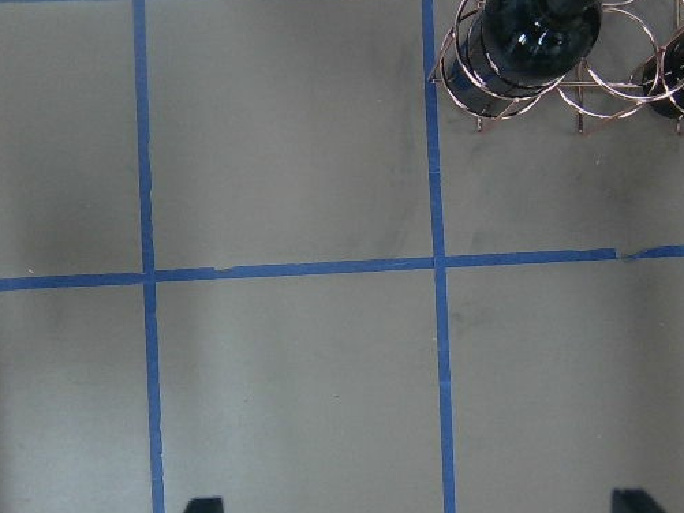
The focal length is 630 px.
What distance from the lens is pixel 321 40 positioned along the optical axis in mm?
538

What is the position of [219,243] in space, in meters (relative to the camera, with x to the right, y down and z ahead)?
(-0.103, -0.011, 0.534)

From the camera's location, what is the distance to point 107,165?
1.758 feet

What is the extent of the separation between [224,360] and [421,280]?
17.9 cm

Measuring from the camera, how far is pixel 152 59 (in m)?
0.538

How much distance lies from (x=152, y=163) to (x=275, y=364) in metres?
0.198

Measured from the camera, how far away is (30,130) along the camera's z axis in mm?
536

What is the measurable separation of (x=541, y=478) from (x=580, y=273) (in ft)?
0.588

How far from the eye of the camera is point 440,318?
53.3cm

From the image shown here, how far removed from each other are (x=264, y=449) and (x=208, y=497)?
2.40 inches

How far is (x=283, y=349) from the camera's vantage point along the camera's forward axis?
53.2 centimetres

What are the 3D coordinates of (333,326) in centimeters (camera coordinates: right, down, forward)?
(-0.7, 5.9, 53.3)

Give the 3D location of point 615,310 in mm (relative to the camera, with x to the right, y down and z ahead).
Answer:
(235, 46, 533)

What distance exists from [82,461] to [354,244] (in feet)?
0.950

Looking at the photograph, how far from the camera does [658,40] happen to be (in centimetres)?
53.8

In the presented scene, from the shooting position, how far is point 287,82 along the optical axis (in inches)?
21.15

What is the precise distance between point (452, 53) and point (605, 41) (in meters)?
0.137

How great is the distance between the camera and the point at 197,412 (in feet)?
1.743
